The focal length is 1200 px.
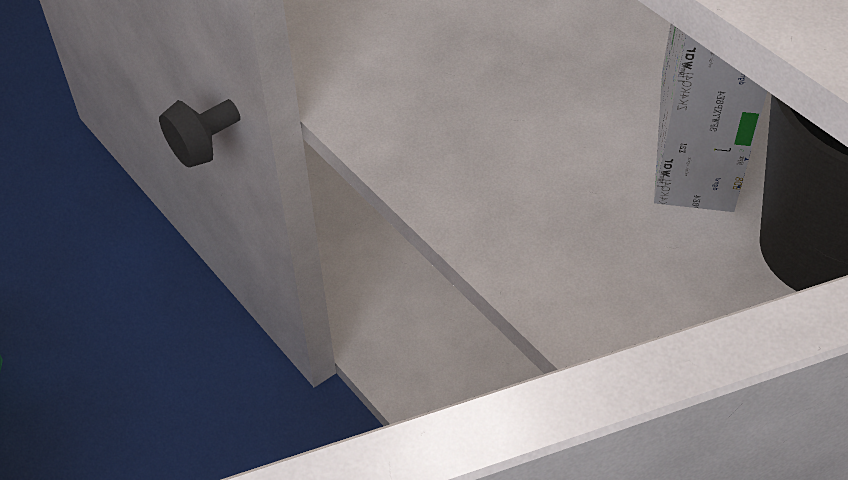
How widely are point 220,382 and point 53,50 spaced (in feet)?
0.961

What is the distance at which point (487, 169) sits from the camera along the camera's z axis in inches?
18.22

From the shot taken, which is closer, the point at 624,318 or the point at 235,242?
the point at 624,318

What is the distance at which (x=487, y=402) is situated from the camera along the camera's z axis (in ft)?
0.636

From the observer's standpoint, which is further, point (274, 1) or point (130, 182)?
point (130, 182)

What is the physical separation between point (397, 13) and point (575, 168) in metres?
0.116

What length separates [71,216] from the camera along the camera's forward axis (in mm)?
697

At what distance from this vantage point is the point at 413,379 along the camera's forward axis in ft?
2.000

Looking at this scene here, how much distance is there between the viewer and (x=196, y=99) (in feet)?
1.732

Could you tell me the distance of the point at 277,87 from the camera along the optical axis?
458 mm

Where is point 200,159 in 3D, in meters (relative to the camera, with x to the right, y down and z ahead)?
(-0.089, -0.032, 0.481)

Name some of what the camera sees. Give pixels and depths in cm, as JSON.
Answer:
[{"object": "box", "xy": [703, 127], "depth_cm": 41.5}]

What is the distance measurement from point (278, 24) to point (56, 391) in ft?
0.912

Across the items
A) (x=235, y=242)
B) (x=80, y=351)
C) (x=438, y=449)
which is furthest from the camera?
(x=80, y=351)

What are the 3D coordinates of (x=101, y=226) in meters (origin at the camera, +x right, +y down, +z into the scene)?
(-0.186, -0.008, 0.692)

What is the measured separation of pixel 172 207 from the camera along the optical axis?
0.666 m

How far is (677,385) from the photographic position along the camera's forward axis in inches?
7.68

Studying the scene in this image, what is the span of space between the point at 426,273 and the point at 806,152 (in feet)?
1.021
